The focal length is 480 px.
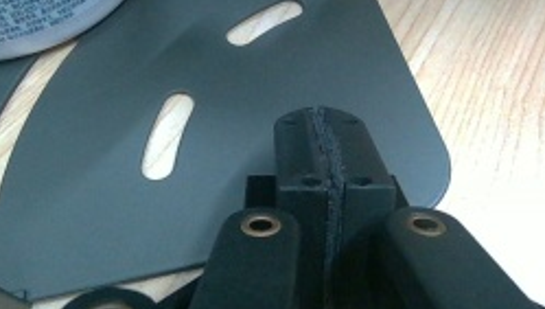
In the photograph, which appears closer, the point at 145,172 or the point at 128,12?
the point at 145,172

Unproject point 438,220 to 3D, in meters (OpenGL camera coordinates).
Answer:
(0.024, -0.009, -0.068)

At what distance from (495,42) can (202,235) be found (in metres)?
0.10

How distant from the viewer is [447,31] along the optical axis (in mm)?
137

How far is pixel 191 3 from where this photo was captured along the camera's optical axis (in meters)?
0.14

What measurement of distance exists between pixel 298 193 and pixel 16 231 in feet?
0.23

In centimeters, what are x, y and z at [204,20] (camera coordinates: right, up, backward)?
(-2.0, 3.9, -13.6)

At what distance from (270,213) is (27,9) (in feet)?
0.29

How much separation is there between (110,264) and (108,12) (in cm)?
7.3

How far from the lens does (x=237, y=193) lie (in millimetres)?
110

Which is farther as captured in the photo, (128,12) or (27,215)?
(128,12)

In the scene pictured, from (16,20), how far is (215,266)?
95 millimetres

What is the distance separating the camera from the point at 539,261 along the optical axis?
4.12 inches

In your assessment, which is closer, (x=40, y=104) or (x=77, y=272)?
(x=77, y=272)

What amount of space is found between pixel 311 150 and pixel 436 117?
2.22 inches

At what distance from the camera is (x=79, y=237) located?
0.341 ft

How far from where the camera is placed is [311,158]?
77 mm

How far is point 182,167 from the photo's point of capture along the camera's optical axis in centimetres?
11.3

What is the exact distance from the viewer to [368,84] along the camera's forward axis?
125mm

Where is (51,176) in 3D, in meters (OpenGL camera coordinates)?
(-0.052, -0.005, -0.111)

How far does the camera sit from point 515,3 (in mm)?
143
